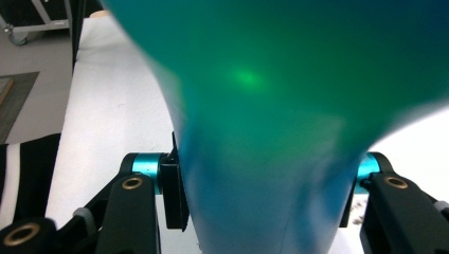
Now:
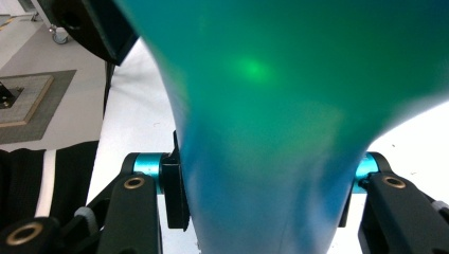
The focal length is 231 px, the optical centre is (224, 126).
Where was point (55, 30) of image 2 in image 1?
[12, 30]
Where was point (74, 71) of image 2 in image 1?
[37, 73]
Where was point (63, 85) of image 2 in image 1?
[24, 88]
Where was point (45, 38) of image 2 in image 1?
[1, 40]
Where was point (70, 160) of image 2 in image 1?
[36, 153]
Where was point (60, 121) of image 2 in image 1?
[24, 125]
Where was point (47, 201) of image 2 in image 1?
[12, 194]
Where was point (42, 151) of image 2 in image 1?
[5, 146]
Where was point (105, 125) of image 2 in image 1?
[70, 112]
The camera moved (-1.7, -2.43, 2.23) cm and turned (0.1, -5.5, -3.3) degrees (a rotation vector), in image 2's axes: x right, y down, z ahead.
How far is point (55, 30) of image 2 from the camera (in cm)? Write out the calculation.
In image 1: (12, 30)
Lens distortion: small
Without the rotation = (12, 30) rotated by (-0.1, 5.5, 3.3) degrees = (55, 27)
Shift in y = 27 - 30 = -3 px, too small to triangulate
Depth by eye ~ 156.3 cm
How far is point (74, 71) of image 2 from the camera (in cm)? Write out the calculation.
In image 1: (37, 73)
Lens distortion: small
Without the rotation = (37, 73) rotated by (-0.1, 5.5, 3.3) degrees = (74, 68)
Shift in y = 68 - 71 = -3 px, too small to triangulate
Depth by eye ~ 143.3 cm
